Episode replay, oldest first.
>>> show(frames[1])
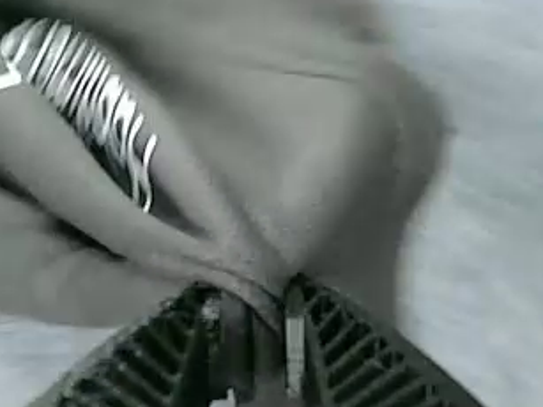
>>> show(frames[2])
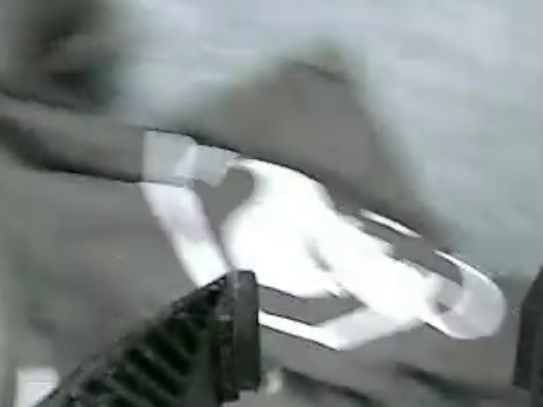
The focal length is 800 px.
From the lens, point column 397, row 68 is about 0.345 m away.
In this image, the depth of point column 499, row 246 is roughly 0.342 m.
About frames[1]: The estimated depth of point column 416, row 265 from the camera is 0.314 m.
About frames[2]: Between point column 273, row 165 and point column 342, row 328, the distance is 0.072 m.
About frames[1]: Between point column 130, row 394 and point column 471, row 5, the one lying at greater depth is point column 471, row 5.
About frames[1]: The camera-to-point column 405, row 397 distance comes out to 0.098 m.
